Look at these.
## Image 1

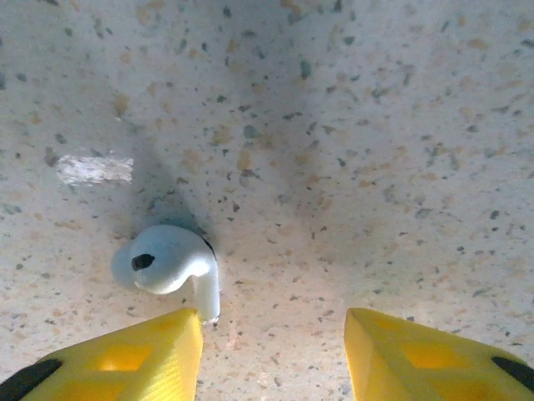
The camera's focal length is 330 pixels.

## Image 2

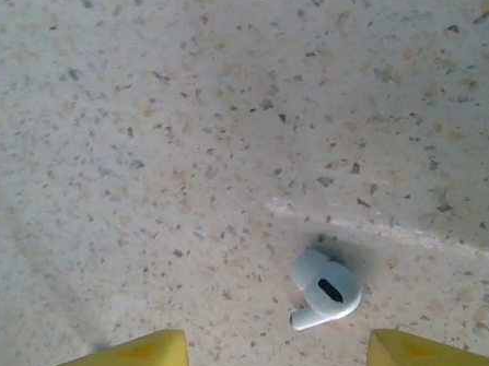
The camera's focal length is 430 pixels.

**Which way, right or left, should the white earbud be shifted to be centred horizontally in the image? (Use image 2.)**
left

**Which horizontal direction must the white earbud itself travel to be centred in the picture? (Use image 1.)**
right

